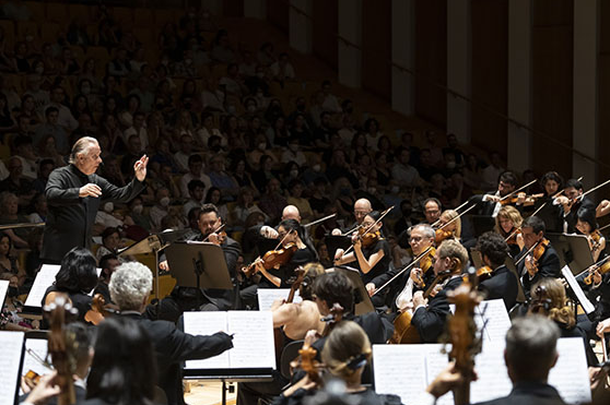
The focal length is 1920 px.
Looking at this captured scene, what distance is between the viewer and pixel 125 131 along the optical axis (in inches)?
849

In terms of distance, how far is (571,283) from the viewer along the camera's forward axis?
454 inches

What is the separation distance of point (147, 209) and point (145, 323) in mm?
11542

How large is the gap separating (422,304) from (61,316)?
5459 millimetres

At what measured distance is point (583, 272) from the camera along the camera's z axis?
46.1 feet

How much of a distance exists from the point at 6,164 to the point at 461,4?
34.4 ft

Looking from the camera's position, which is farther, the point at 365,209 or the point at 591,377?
the point at 365,209

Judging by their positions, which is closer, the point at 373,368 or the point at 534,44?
the point at 373,368

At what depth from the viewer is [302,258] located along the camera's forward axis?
14.2m

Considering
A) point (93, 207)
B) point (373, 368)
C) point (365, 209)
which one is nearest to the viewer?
point (373, 368)

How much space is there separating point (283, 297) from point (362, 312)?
1168 mm

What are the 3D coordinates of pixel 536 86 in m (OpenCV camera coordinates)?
(3.22, -1.61, 26.75)

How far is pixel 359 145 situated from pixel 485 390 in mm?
17382

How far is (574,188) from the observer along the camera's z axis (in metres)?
18.3

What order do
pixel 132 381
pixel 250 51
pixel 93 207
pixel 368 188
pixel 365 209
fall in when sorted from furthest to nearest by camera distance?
pixel 250 51 → pixel 368 188 → pixel 365 209 → pixel 93 207 → pixel 132 381

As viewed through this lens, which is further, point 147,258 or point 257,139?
point 257,139

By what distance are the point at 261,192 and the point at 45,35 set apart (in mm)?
4267

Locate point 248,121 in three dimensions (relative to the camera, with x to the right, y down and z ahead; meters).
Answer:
(-0.72, -1.03, 24.40)

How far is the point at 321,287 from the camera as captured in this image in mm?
8160

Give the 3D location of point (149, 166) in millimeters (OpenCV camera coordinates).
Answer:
(-1702, -394, 20983)

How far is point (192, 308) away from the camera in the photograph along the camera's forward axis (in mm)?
13128

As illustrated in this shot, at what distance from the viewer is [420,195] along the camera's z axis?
23.8 m

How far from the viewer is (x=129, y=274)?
8.08m
